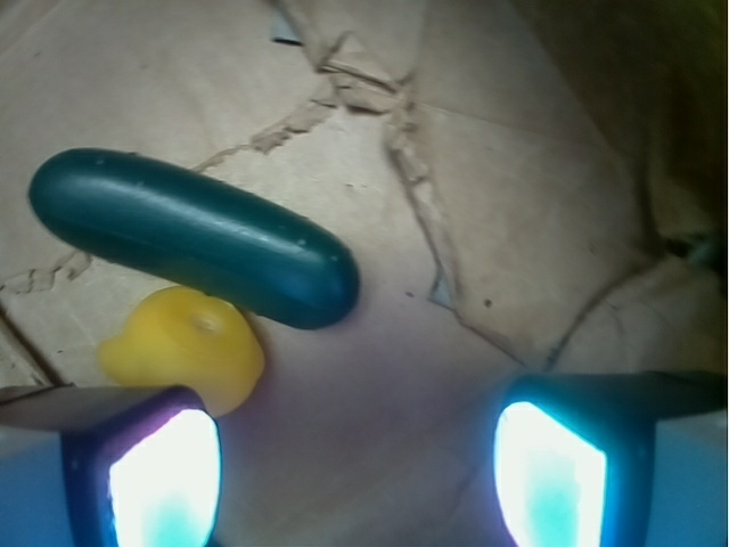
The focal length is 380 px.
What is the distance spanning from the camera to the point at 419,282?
9.8cm

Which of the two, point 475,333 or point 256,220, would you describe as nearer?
point 256,220

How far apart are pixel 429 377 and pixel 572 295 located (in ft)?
0.144

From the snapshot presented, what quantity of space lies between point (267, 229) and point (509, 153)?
66mm

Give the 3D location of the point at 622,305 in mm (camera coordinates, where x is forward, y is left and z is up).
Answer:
(89, -68, -7)

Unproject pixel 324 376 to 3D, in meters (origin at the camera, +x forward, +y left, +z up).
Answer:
(0.098, 0.006, -0.025)

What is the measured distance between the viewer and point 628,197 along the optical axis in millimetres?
96

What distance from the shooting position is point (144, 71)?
93 mm

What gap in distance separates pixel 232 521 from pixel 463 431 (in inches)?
2.63

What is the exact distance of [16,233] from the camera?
0.093m

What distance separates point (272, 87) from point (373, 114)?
0.027m

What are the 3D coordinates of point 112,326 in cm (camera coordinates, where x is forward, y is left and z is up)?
(9.4, 6.0, -1.2)

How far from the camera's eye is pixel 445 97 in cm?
9.5

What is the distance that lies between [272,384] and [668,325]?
0.099m

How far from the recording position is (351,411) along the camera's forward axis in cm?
9.8

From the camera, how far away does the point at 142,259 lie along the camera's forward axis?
79mm

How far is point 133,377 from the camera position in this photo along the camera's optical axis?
0.249 feet

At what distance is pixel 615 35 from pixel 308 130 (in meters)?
0.082

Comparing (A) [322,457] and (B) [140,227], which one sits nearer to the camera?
(B) [140,227]

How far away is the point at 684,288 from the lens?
81 millimetres
